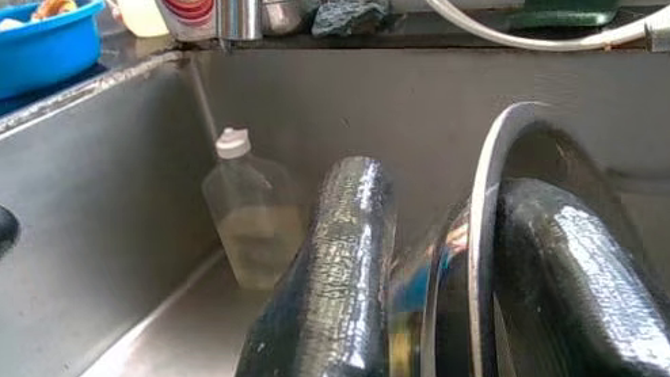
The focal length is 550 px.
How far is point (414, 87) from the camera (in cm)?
43.0
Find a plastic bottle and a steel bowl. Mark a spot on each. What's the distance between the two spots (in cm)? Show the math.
Plastic bottle: at (250, 195), depth ≈ 48.3 cm
Steel bowl: at (293, 4), depth ≈ 45.1 cm
Offset across the image ≈ 16.4 cm
Depth offset = 48.3 − 45.1 = 3.2 cm
Straight-line distance = √(offset across the image² + depth offset²) = √(16.4² + 3.2²) = 16.7 cm
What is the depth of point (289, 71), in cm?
47.7
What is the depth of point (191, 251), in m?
0.547
